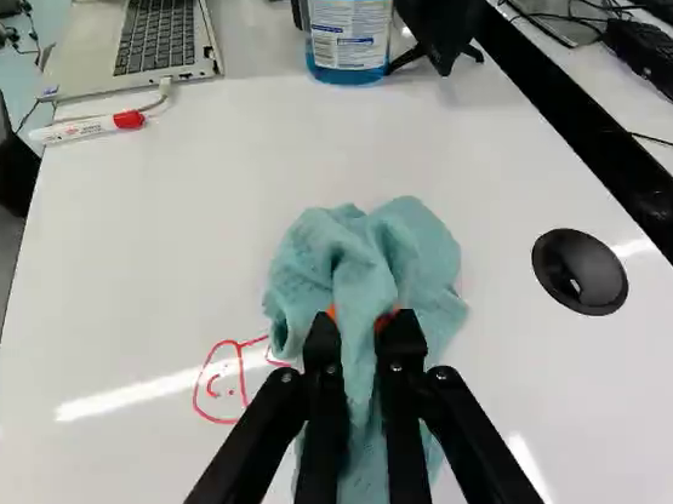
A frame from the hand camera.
[request] The point at (171, 435) nearer to the lens than the red-capped marker seen at (87, 129)?
[reply] yes
[request] Distance of the blue spray bottle seen at (348, 23) from the lens? [mm]
[reply] 327 millimeters
[request] Can you measure the point at (361, 36) to the laptop seen at (160, 23)? [mm]
[reply] 320 millimeters
[request] So how far away from us is the laptop seen at (160, 23) in this picture? [mm]
[reply] 447 millimeters
[request] The white tabletop seen at (197, 229) — depth? [mm]
[reply] 289 millimeters
